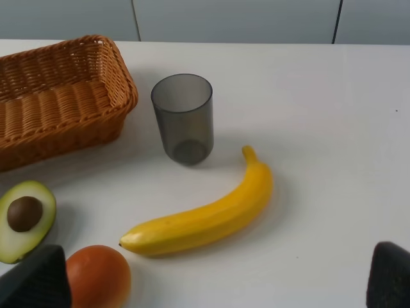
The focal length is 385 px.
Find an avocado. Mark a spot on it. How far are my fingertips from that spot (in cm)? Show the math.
Where the fingertips would meet: pixel (218, 256), depth ≈ 12.0 cm
Avocado: pixel (24, 218), depth ≈ 40.2 cm
Ahead = object depth − fingertip depth = 40.2 − 12.0 = 28.2 cm
Right of the fingertips ≈ -19.0 cm
Down from the fingertips ≈ 3.3 cm
Total distance = √(ahead² + right² + down²) = √(28.2² + (-19.0)² + 3.3²) = 34.2 cm
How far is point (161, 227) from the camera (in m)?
0.392
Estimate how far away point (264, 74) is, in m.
0.604
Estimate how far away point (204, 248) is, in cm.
41.1
